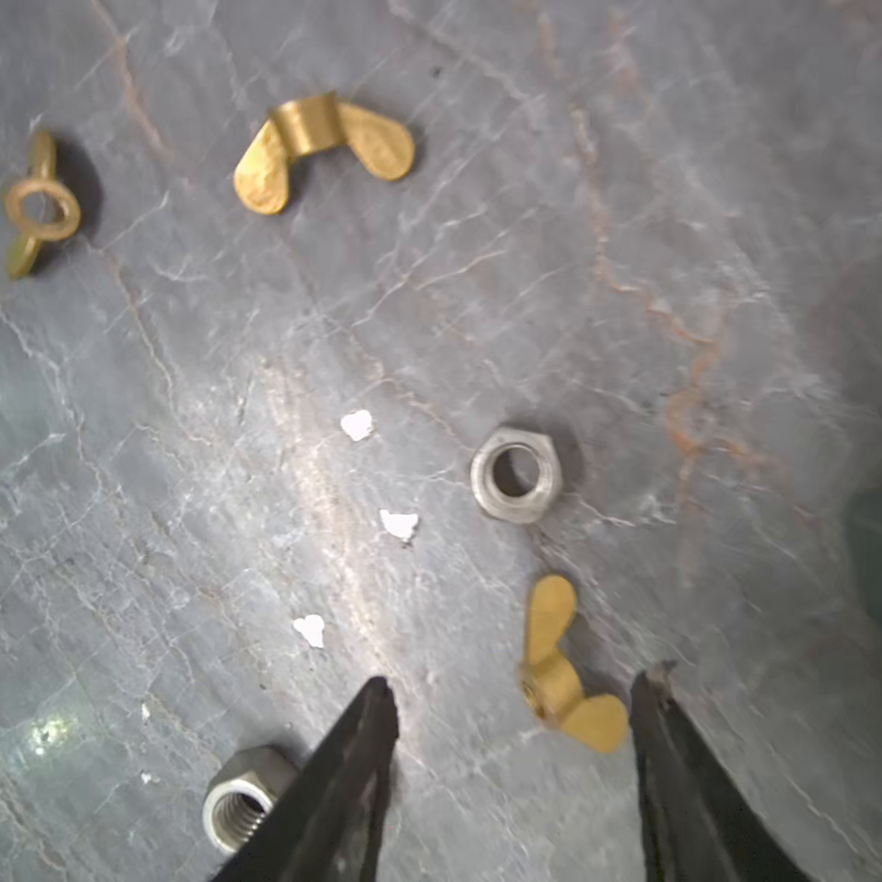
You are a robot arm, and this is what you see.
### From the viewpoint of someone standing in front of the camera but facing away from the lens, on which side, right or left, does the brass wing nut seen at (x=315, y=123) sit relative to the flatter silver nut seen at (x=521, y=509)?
Left

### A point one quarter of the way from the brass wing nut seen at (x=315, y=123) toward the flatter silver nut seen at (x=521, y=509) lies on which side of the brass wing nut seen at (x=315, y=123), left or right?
Right

